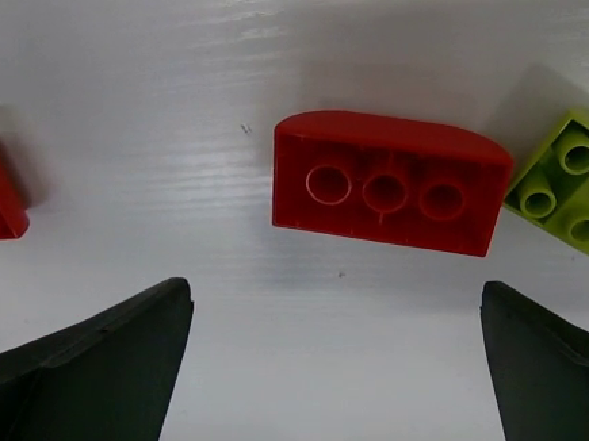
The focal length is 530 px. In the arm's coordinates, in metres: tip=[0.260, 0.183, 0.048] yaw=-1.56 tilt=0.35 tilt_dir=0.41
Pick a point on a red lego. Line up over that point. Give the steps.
Red lego: at (356, 173)
Spot straight below the gripper: (353, 224)
Offset right in the picture ≈ 0.004 m
Offset up in the picture ≈ 0.029 m
Picture right, in the arm's axes = (cos(yaw), sin(yaw)) = (cos(-1.56), sin(-1.56)) = (0.011, -1.000)
Picture up, in the arm's axes = (-sin(yaw), cos(yaw)) = (1.000, 0.011)
Move = offset right × picture right + offset up × picture up = 0.004 × (0.011, -1.000) + 0.029 × (1.000, 0.011) = (0.029, -0.004) m
Goal = tip + move = (0.260, 0.183) + (0.029, -0.004) = (0.289, 0.179) m
Distance to move = √(0.029² + (-0.004)²) = 0.029 m
Lined up before the move (within 0.02 m)? 0.029 ≥ 0.02, so no
